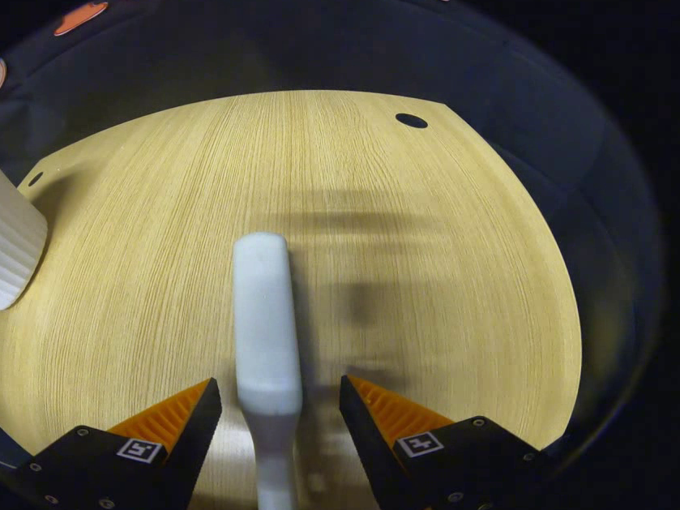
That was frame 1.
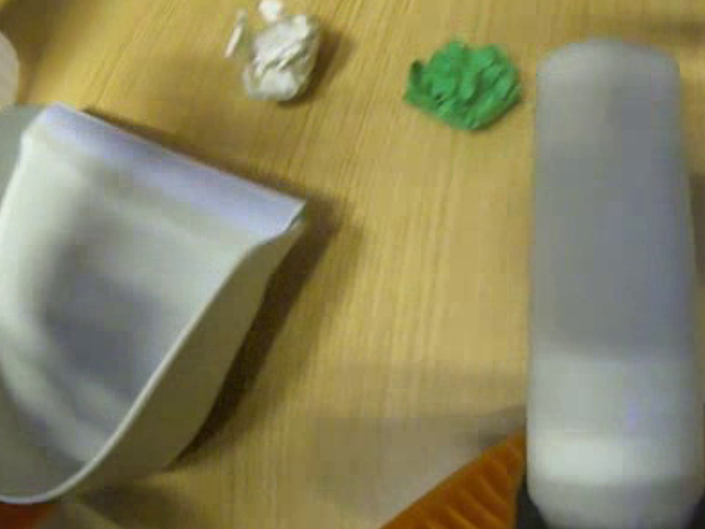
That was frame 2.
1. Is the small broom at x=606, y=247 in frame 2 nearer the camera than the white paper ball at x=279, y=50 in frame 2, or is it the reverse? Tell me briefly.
That's the small broom.
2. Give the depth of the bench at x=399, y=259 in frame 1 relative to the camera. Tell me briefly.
It's roughly 7.4 inches from the lens.
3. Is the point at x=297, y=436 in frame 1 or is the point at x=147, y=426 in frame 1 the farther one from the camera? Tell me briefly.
The more distant is the point at x=297, y=436 in frame 1.
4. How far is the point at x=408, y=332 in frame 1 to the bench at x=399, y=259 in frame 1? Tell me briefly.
Approximately 2.3 inches.
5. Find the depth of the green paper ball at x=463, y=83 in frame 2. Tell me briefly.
Somewhere near 7.8 inches.
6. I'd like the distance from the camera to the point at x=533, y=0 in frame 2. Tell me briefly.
Its depth is about 8.6 inches.
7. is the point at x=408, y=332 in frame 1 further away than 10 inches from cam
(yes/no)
no
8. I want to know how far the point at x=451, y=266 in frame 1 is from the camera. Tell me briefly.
It's roughly 7.4 inches from the lens.
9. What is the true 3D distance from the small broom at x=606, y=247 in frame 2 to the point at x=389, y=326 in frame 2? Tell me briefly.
Close to 4.1 inches.
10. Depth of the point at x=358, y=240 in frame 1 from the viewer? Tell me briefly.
Approximately 7.6 inches.
